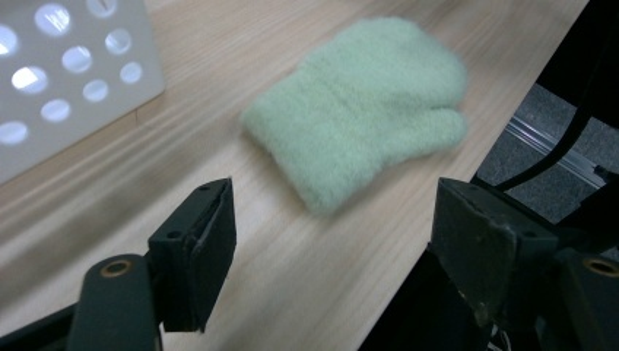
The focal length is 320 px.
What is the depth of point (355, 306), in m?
0.118
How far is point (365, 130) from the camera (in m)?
0.132
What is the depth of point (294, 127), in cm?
13.0
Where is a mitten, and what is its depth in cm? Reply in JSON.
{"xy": [365, 110], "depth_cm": 13.4}
